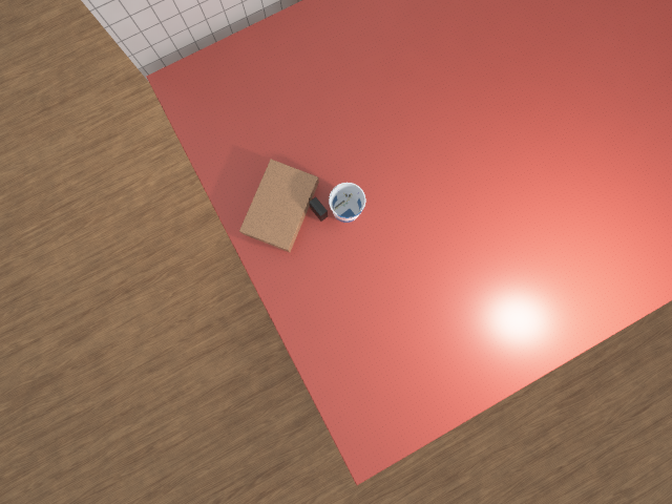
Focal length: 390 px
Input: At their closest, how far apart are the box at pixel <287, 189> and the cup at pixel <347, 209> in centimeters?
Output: 4.5
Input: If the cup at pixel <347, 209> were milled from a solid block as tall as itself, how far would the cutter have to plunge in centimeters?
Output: 7.3
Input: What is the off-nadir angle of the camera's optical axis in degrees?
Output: 8
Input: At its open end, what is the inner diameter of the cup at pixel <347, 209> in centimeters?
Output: 7.0
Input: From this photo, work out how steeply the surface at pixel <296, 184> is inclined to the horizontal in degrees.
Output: 0
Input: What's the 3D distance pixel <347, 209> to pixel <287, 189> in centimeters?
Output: 13.7
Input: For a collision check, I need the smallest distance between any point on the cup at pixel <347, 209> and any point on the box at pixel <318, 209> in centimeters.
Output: 0.8
